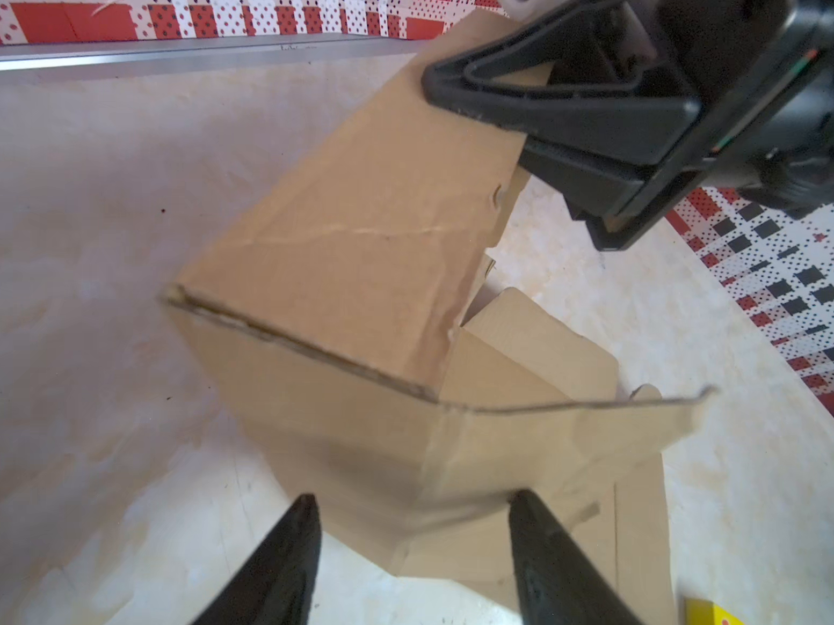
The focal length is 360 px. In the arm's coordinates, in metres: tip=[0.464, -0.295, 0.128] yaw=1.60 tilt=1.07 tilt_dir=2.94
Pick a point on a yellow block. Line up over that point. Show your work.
Yellow block: pixel (710, 612)
Where the gripper would land: (324, 534)
Error right in the picture ~ 0.258 m
Error up in the picture ~ -0.041 m
Picture right, in the arm's axes = (cos(yaw), sin(yaw)) = (cos(1.60), sin(1.60)) = (-0.029, 1.000)
Picture up, in the arm's axes = (-sin(yaw), cos(yaw)) = (-1.000, -0.029)
Move = error right * picture right + error up * picture up = 0.258 * (-0.029, 1.000) + (-0.041) * (-1.000, -0.029) = (0.034, 0.259) m
Goal = tip + move = (0.464, -0.295) + (0.034, 0.259) = (0.498, -0.036) m
Distance to move = sqrt(0.034**2 + 0.259**2) = 0.261 m
Lined up already (within 0.02 m)? 0.261 >= 0.02, so no
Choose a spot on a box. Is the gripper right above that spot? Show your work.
Box: pixel (363, 214)
Where the gripper would land: (324, 534)
Error right in the picture ~ -0.028 m, ignoring height (the point only appears right of the landing spot because of the viewpoint)
Error up in the picture ~ 0.059 m
Picture right, in the arm's axes = (cos(yaw), sin(yaw)) = (cos(1.60), sin(1.60)) = (-0.029, 1.000)
Picture up, in the arm's axes = (-sin(yaw), cos(yaw)) = (-1.000, -0.029)
Move = error right * picture right + error up * picture up = -0.028 * (-0.029, 1.000) + 0.059 * (-1.000, -0.029) = (-0.058, -0.030) m
Goal = tip + move = (0.464, -0.295) + (-0.058, -0.030) = (0.406, -0.325) m
Distance to move = sqrt((-0.058)**2 + (-0.030)**2) = 0.065 m
Lined up (within 0.02 m)? 0.065 >= 0.02, so no
